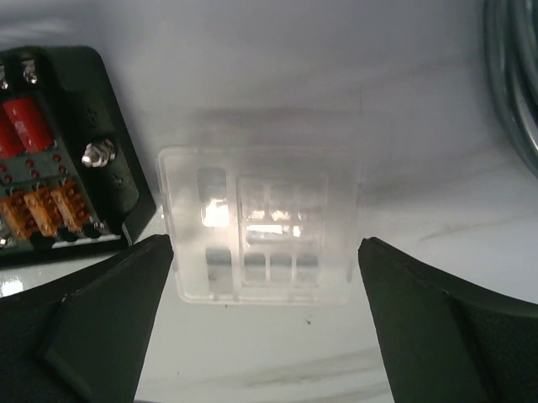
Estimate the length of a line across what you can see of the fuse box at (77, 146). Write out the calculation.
True span ≈ 8.9 cm
Edge pixels: (77, 47), (77, 256)
Apparent span = 256 − 47 = 209 px
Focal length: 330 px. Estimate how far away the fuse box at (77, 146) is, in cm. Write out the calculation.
Distance = focal length × true span ÷ apparent span = 330 × 8.9 ÷ 209 = 14.1 cm
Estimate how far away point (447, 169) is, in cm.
15.8
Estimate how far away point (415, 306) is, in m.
0.095
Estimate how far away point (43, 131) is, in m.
0.127
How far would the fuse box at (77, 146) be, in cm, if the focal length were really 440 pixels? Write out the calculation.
Distance = focal length × true span ÷ apparent span = 440 × 8.9 ÷ 209 = 18.7 cm
